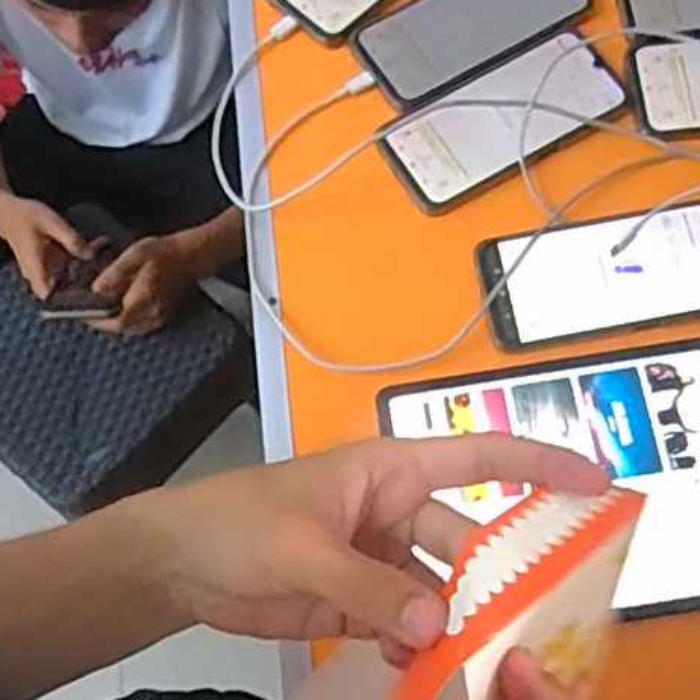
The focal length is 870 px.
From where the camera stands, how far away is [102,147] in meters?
1.280

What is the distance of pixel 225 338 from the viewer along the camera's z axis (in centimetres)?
98.4

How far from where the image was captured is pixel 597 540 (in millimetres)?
285

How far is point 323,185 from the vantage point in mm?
600

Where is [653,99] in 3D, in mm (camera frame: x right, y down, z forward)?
(213, -174, 611)

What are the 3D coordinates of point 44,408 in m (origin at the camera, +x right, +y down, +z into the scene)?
(-0.335, 0.066, 0.976)

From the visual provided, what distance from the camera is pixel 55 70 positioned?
1.158 metres

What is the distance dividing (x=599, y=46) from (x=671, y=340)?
227 mm

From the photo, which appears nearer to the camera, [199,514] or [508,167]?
[199,514]

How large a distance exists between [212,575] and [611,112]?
0.452 meters

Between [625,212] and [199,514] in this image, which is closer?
[199,514]

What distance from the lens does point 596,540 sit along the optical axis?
285 millimetres

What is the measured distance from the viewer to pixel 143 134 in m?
1.254

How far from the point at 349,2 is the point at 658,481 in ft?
1.366

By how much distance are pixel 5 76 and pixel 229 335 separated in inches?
29.40

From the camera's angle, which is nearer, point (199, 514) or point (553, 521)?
point (553, 521)

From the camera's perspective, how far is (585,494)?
0.295m

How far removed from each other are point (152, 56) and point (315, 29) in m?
0.527

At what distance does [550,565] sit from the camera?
10.71 inches

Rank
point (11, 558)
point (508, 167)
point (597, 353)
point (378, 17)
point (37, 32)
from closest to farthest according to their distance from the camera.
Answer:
1. point (11, 558)
2. point (597, 353)
3. point (508, 167)
4. point (378, 17)
5. point (37, 32)

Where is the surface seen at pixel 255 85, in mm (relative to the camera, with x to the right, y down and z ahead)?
(-69, -193, 659)

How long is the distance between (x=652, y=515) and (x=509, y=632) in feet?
0.906

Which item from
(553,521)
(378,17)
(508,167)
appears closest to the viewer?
(553,521)
